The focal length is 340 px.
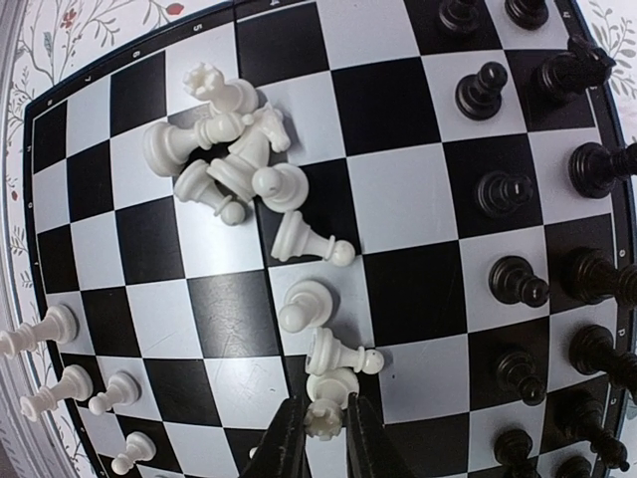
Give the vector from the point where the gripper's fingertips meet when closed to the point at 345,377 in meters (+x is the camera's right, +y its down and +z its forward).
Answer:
(0.007, -0.006, 0.012)

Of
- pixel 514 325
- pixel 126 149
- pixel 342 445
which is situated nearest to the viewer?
pixel 342 445

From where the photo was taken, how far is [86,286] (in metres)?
0.127

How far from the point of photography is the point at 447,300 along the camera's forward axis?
103mm

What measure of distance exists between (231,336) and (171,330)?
2.6 cm

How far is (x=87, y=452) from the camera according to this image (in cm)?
13.8

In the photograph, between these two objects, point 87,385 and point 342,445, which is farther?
point 87,385

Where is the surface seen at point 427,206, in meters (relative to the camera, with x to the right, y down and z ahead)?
(0.034, -0.009, 0.103)

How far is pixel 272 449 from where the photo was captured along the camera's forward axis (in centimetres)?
6.4

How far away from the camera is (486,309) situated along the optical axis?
0.101 meters

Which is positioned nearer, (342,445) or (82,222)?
(342,445)

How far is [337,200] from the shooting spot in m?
0.107

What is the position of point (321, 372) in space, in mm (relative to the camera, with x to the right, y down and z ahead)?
(1, 42, 98)

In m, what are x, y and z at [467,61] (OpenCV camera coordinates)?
(0.050, -0.060, 0.098)

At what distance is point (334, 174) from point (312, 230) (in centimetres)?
2.0

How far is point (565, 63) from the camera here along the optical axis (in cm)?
7.9

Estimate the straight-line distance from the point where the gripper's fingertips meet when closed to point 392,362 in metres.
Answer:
0.028

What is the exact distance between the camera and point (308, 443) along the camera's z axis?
0.068 m

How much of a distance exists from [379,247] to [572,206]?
0.231 ft

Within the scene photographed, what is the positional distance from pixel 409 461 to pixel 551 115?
137 mm

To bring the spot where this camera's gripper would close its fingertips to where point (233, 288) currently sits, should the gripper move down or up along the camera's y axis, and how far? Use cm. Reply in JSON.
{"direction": "up", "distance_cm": 3.4}

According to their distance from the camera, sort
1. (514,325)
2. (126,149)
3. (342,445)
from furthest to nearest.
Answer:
(126,149) > (514,325) > (342,445)

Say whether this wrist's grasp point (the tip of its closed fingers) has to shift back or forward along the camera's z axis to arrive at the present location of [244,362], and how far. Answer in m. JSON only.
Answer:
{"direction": "forward", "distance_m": 0.022}

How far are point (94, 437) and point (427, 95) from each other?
0.743ft

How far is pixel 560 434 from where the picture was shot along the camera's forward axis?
97 millimetres

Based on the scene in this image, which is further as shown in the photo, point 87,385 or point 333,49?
point 87,385
